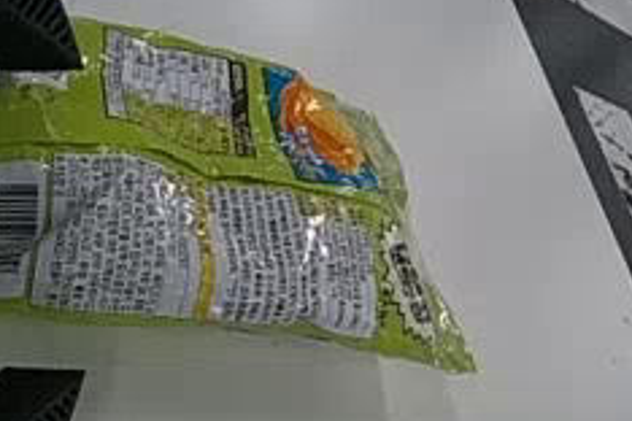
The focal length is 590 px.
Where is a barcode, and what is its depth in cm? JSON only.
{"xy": [12, 211], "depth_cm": 18.3}
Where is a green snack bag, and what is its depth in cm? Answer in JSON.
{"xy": [160, 187], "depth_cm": 20.3}
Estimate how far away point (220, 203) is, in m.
0.215
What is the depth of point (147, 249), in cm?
18.9
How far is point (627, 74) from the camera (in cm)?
308.9
